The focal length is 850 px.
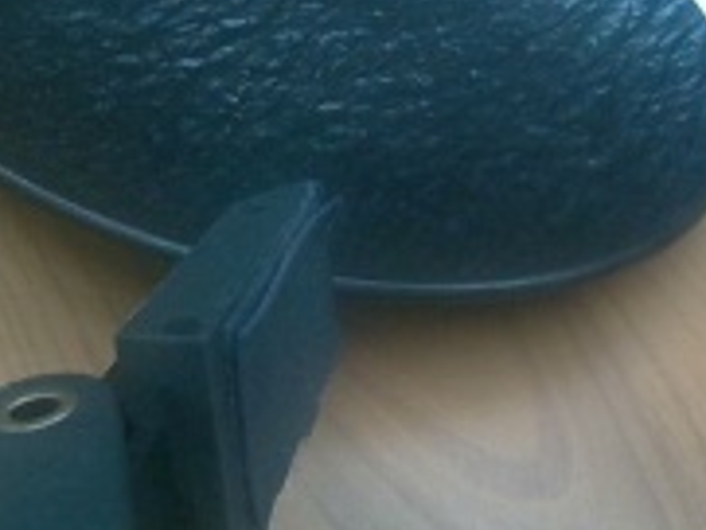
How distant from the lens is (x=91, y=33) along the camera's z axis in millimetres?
186

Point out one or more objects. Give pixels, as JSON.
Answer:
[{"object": "plate", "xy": [271, 44]}]

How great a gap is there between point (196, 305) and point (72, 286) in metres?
0.091

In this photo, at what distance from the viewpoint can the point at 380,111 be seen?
187 millimetres

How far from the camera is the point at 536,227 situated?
6.74 inches

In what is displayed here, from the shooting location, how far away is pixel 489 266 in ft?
0.529

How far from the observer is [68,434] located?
0.068m

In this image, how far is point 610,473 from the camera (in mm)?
152

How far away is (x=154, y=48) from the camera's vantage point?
0.615 ft

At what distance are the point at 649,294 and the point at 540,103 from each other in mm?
53

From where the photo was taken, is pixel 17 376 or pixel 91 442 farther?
pixel 17 376

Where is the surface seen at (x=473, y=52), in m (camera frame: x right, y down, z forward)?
(0.030, -0.053, 0.208)

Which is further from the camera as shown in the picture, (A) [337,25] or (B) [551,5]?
(B) [551,5]

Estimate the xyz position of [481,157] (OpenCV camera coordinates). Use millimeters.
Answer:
(28, -23, 183)

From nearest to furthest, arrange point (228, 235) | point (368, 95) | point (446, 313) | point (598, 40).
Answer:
point (228, 235) < point (446, 313) < point (368, 95) < point (598, 40)

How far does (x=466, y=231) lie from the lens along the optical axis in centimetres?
16.7

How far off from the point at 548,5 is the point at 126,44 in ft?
0.362

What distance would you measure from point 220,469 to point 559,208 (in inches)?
4.69
